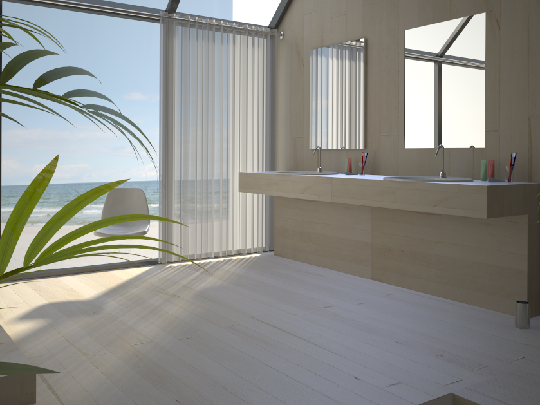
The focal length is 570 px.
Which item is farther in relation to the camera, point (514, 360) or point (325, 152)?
point (325, 152)

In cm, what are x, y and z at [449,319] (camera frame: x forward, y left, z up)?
(336, -102, -66)

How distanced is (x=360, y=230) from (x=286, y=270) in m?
0.70

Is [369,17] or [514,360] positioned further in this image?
[369,17]

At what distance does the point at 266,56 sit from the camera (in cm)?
521

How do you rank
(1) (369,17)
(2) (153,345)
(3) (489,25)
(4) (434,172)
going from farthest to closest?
1. (1) (369,17)
2. (4) (434,172)
3. (3) (489,25)
4. (2) (153,345)

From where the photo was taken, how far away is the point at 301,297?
379cm

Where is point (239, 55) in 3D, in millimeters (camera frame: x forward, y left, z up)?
(5008, 275, 1313)

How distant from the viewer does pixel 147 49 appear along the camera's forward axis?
572 inches

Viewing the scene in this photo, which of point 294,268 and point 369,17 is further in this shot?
point 294,268

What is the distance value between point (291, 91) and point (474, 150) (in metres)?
1.98

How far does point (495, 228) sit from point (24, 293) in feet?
9.96

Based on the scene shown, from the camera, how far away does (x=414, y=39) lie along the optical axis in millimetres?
4056

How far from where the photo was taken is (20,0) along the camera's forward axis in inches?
157

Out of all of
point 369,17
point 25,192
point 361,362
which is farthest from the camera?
point 369,17

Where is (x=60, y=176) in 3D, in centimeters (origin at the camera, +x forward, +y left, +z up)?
(1400, 523, 64)

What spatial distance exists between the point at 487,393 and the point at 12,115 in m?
13.4

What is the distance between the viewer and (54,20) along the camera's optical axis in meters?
13.6

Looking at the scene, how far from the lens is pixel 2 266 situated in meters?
0.58

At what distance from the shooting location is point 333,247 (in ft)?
15.3

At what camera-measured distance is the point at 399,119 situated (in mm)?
4209

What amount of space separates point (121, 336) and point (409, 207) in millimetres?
1819

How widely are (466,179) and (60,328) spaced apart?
247 centimetres
